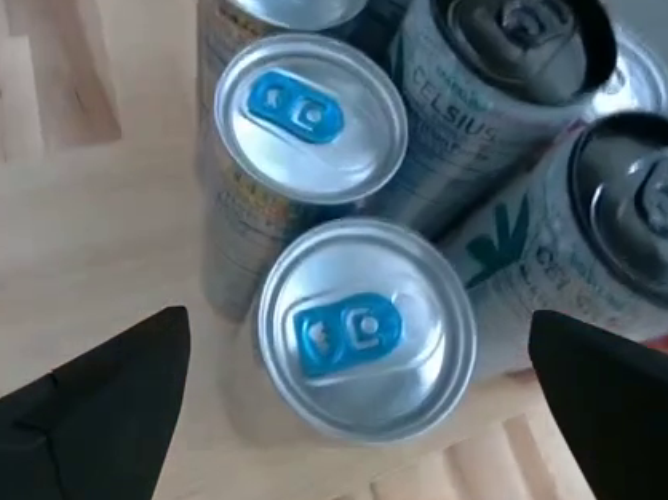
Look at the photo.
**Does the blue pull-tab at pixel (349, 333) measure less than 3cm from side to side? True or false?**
true

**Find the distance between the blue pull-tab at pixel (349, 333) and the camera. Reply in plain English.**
In camera coordinates, the blue pull-tab at pixel (349, 333) has a depth of 12cm.

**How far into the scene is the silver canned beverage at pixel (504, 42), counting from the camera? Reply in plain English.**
From the viewpoint of this photo, the silver canned beverage at pixel (504, 42) is 13cm away.

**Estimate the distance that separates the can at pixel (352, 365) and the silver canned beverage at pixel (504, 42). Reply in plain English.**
The direct distance between the can at pixel (352, 365) and the silver canned beverage at pixel (504, 42) works out to 9cm.

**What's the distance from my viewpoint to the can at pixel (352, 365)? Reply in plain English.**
The camera is separated from the can at pixel (352, 365) by 12cm.

